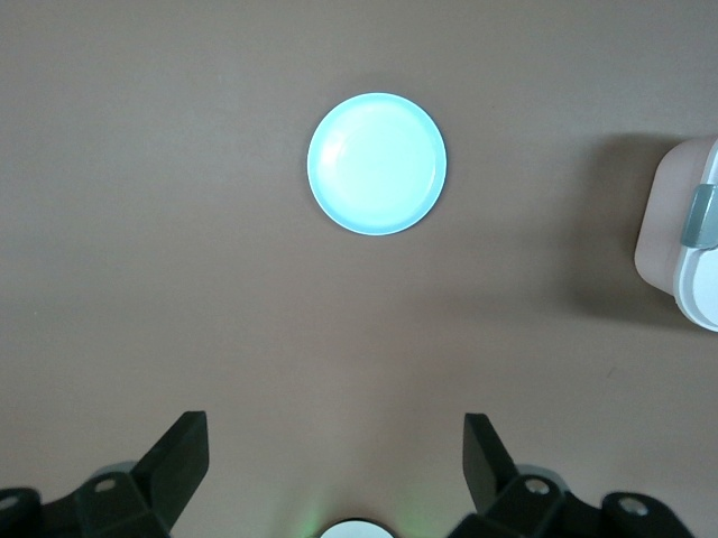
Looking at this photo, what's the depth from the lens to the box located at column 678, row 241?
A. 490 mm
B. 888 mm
A
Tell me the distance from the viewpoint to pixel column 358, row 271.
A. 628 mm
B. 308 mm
A
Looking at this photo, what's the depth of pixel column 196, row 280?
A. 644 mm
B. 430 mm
A
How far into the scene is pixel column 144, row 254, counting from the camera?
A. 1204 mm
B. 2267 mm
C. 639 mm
C
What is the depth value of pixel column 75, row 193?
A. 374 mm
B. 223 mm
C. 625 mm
C
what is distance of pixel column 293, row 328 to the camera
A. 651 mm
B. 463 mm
A
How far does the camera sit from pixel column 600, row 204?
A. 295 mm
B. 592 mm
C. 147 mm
B
